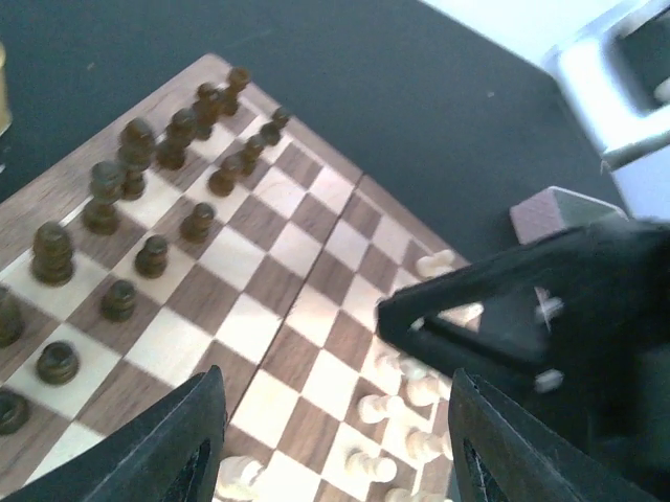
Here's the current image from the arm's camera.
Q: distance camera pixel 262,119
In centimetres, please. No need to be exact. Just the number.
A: 29
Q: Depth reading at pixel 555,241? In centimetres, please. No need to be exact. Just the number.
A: 11
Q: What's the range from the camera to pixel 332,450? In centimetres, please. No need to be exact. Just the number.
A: 22
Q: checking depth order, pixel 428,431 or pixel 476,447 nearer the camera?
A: pixel 476,447
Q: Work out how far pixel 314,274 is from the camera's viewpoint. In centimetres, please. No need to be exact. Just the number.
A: 26
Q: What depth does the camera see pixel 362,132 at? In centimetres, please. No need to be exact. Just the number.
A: 39
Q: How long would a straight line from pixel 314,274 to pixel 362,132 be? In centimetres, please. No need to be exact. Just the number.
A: 18
